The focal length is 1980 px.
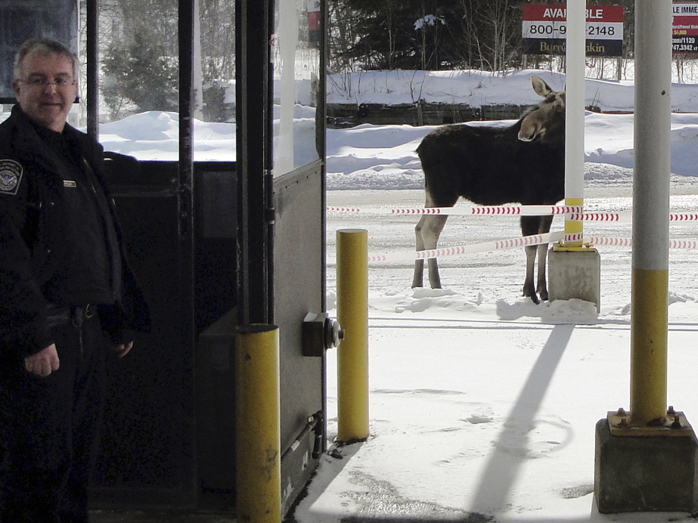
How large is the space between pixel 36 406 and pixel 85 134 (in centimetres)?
90

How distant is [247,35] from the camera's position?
6.88 metres

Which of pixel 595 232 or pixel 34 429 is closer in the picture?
pixel 34 429

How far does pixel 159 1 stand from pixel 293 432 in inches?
75.0

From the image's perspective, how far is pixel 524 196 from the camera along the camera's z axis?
1984cm

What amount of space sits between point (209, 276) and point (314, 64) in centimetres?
132

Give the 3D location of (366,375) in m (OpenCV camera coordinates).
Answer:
(0.08, 0.55, 9.51)

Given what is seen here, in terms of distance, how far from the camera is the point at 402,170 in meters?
41.5

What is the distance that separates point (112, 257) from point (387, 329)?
28.4ft

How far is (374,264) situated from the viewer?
22156 mm

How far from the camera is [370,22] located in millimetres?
75437

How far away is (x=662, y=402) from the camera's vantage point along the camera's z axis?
25.2ft

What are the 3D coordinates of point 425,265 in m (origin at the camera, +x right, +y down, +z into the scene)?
(0.86, 0.05, 22.34)

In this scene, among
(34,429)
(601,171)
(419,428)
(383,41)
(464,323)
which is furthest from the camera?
(383,41)

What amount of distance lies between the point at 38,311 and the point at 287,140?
2.64 m

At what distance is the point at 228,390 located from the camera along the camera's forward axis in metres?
7.23

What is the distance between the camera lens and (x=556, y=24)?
5678 cm

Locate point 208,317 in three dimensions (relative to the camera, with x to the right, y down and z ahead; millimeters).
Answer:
(-579, 232, 8164)

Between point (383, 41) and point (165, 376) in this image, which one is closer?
point (165, 376)

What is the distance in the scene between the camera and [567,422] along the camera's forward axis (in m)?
9.95

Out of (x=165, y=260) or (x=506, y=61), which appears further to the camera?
(x=506, y=61)

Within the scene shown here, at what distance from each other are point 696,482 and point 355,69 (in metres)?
69.9

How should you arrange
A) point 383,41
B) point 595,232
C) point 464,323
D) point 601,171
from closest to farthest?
point 464,323, point 595,232, point 601,171, point 383,41
